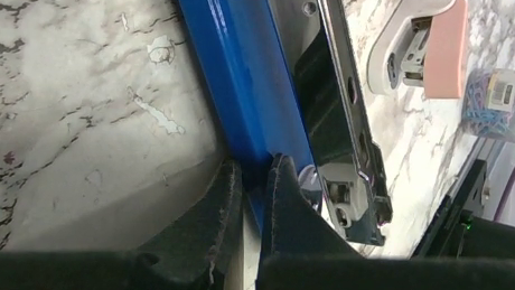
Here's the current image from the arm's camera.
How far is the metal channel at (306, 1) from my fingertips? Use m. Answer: 0.052 meters
